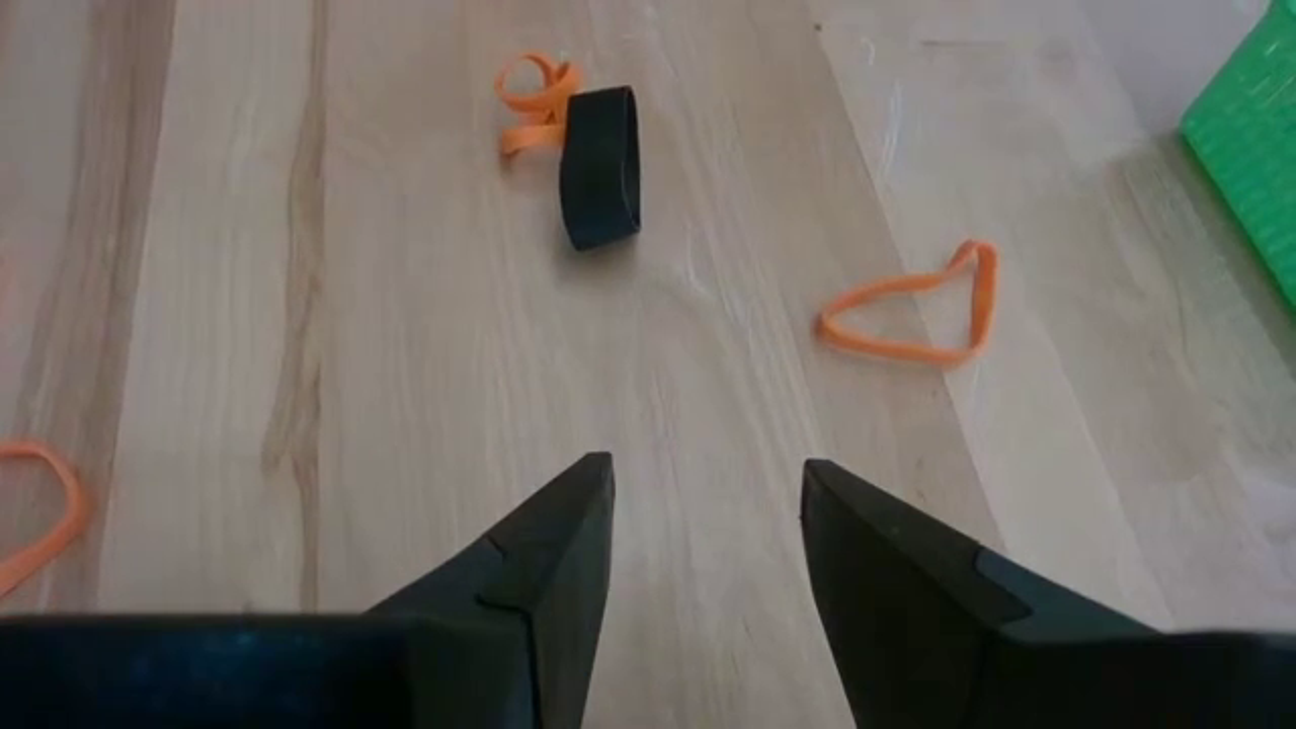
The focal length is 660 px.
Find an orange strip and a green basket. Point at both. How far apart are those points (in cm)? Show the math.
Orange strip: pixel (979, 252), depth ≈ 23.5 cm
Green basket: pixel (1240, 122), depth ≈ 25.3 cm
Offset in the image plane ≈ 12.4 cm
Depth offset = 25.3 - 23.5 = 1.8 cm
Total distance = √(offset in the image plane² + depth offset²) = √(12.4² + 1.8²) = 12.5 cm
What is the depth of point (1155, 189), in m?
0.27
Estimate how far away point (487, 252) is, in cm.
20.2
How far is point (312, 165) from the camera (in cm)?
20.4
